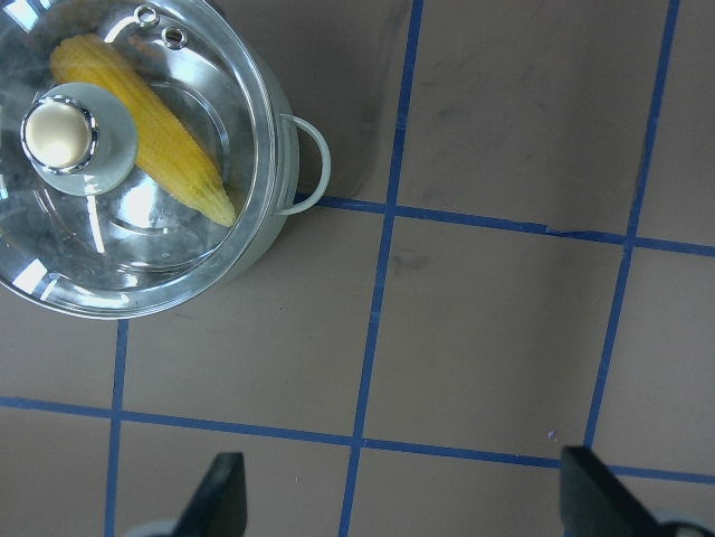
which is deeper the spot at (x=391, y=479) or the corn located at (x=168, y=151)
the spot at (x=391, y=479)
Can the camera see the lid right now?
yes
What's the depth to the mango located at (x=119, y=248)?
not in frame
